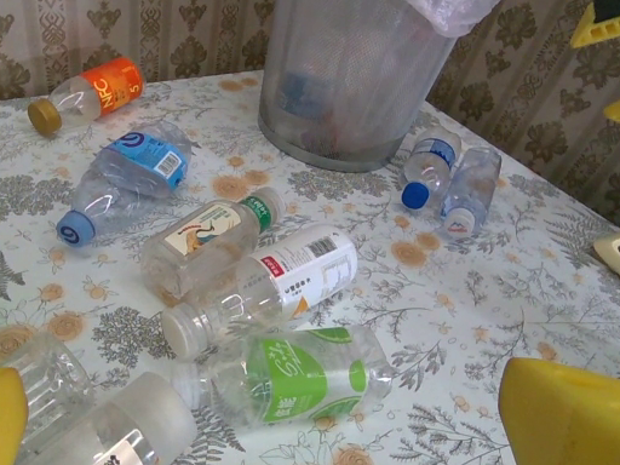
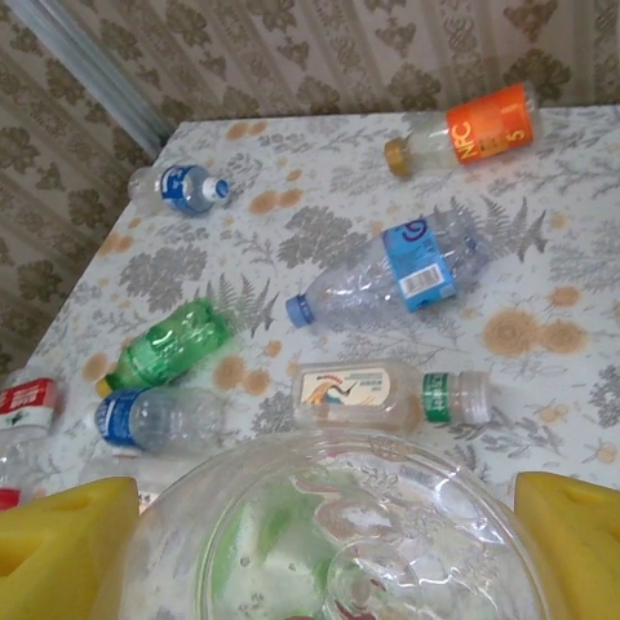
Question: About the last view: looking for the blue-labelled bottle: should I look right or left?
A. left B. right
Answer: B

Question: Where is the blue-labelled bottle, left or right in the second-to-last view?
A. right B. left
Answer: B

